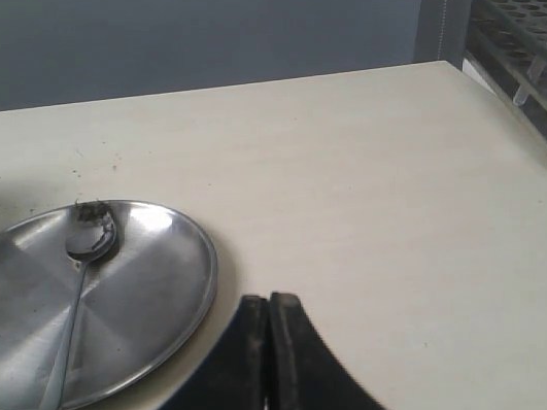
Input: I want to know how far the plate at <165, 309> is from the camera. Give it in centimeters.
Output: 35.4 cm
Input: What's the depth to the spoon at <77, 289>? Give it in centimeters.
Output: 37.0 cm
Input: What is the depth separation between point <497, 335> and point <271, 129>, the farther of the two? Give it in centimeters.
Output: 23.8 cm
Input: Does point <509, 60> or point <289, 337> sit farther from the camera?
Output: point <509, 60>
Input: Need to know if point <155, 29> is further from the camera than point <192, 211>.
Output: yes
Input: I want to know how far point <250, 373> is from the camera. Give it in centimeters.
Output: 8.2 cm
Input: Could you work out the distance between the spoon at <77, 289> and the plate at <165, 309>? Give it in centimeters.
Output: 6.9 cm
